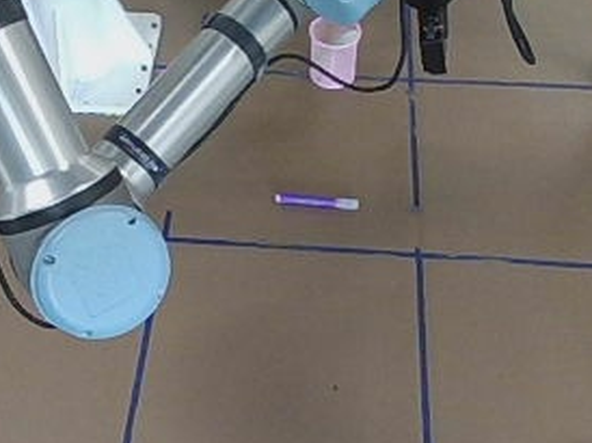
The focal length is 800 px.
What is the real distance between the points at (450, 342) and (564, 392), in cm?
16.8
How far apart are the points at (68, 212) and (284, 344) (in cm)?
56.2
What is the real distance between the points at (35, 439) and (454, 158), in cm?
80.7
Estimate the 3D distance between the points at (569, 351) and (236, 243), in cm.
51.7
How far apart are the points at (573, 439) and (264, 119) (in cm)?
72.4
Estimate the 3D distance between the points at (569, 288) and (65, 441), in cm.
76.4
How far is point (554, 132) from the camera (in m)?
1.393
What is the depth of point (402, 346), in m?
1.146
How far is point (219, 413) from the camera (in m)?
1.086
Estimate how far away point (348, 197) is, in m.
1.299
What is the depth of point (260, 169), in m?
1.342
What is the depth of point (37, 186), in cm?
64.3
